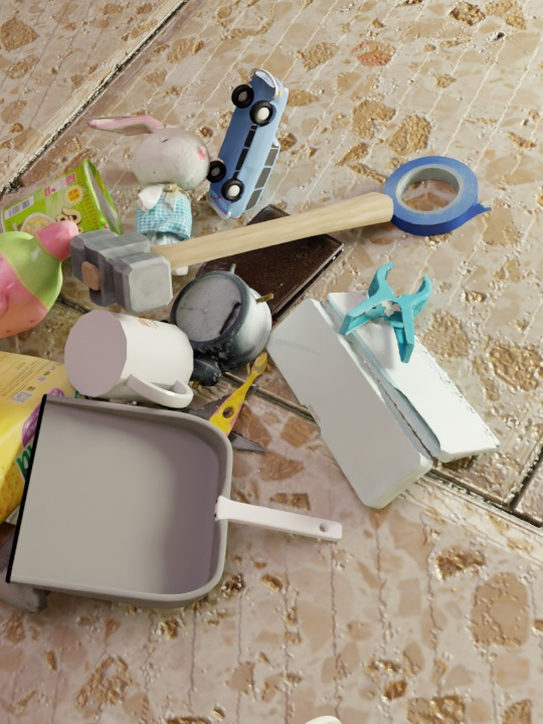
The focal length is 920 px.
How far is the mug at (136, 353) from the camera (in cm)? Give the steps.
Endpoints: (64, 349), (193, 366)
Actual size ≈ 11.4 cm
Size in pixels = √((193 - 64)² + (366 - 349)²) = 130 px
Depth = focal length × actual size / size in pixels = 920 × 11.4 / 130 = 80.7 cm
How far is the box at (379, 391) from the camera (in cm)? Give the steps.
Endpoints: (305, 299), (418, 478)
Actual size ≈ 18.4 cm
Size in pixels = √((418 - 305)² + (478 - 299)²) = 212 px
Depth = focal length × actual size / size in pixels = 920 × 18.4 / 212 = 79.8 cm
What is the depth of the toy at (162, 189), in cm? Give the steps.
Endpoints: (133, 116), (188, 239)
Actual size ≈ 13.9 cm
Size in pixels = √((188 - 133)² + (239 - 116)²) = 135 px
Depth = focal length × actual size / size in pixels = 920 × 13.9 / 135 = 94.7 cm
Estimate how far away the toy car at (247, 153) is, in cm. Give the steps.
Endpoints: (268, 71), (222, 219)
Actual size ≈ 15.9 cm
Size in pixels = √((268 - 222)² + (219 - 71)²) = 155 px
Depth = focal length × actual size / size in pixels = 920 × 15.9 / 155 = 94.4 cm
